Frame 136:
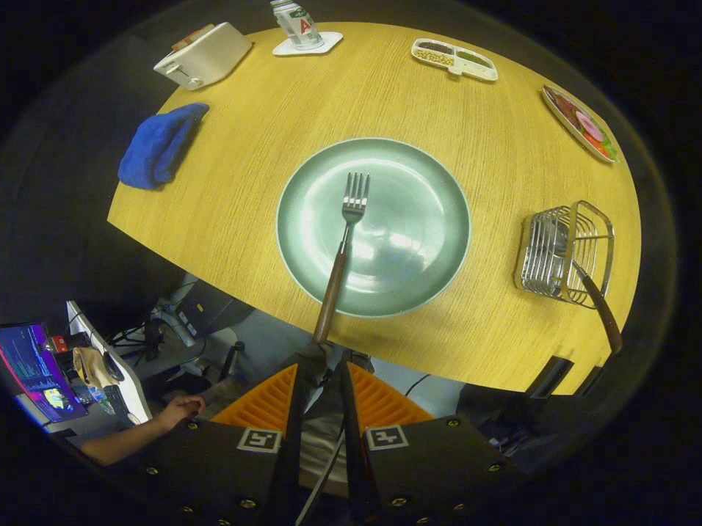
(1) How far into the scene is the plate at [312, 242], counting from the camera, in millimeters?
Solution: about 277 millimetres
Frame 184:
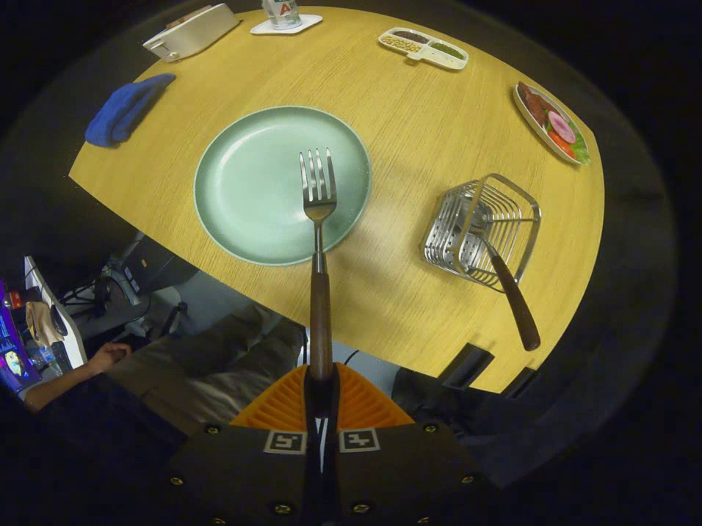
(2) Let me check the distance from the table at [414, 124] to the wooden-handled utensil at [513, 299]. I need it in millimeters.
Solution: about 272 millimetres
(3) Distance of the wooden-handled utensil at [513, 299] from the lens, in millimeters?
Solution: about 161 millimetres
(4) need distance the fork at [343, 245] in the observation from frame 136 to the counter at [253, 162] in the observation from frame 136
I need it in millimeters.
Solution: about 198 millimetres
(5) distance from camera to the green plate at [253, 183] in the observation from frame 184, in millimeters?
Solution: about 265 millimetres
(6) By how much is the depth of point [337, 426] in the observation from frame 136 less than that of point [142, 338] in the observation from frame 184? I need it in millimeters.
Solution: 706 millimetres
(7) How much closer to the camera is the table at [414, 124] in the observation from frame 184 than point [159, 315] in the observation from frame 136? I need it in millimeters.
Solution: 897 millimetres
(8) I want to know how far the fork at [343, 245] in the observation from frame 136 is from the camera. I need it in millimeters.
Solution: about 263 millimetres
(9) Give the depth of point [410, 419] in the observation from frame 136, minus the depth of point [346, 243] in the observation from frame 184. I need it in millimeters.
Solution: -205 millimetres
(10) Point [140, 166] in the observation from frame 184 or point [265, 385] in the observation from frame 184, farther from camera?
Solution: point [265, 385] in the observation from frame 184
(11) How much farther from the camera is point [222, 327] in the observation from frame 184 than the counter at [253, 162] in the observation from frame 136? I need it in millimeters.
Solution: 402 millimetres
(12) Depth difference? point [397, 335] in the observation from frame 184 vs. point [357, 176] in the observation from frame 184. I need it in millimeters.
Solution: about 42 millimetres
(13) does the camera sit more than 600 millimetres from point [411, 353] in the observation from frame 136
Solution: no
